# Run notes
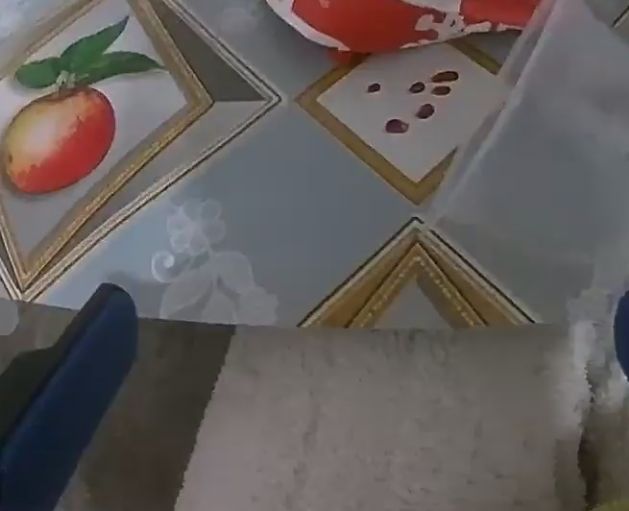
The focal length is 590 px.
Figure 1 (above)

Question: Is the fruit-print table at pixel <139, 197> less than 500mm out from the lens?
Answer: Yes

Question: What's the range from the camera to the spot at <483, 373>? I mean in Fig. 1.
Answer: 204mm

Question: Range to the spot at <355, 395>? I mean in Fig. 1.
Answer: 207mm

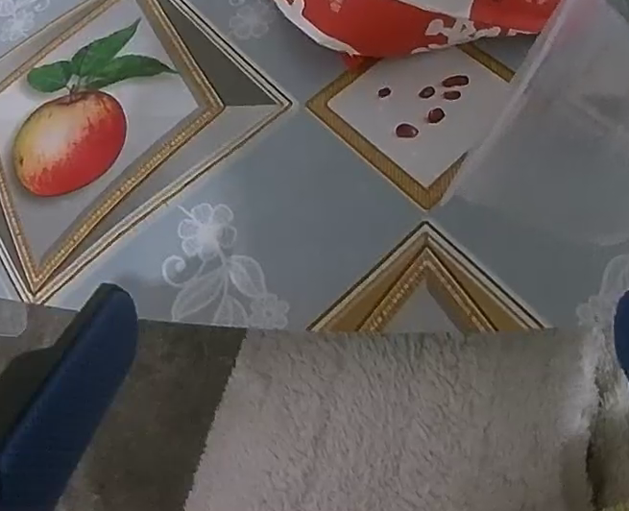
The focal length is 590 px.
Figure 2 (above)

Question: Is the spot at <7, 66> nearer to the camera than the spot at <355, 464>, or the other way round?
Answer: The spot at <355, 464>

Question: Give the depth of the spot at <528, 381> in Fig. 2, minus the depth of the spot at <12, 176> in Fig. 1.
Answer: -30mm

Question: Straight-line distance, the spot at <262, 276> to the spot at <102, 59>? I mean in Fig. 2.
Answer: 140mm

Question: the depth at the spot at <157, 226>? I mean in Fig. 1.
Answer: 216mm

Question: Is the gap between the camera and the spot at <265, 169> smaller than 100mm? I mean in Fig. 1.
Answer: No

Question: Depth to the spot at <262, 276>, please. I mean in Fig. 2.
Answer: 205mm

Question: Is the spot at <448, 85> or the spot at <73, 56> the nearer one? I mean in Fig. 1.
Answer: The spot at <448, 85>

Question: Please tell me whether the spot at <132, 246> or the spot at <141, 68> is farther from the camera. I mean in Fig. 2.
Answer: The spot at <141, 68>

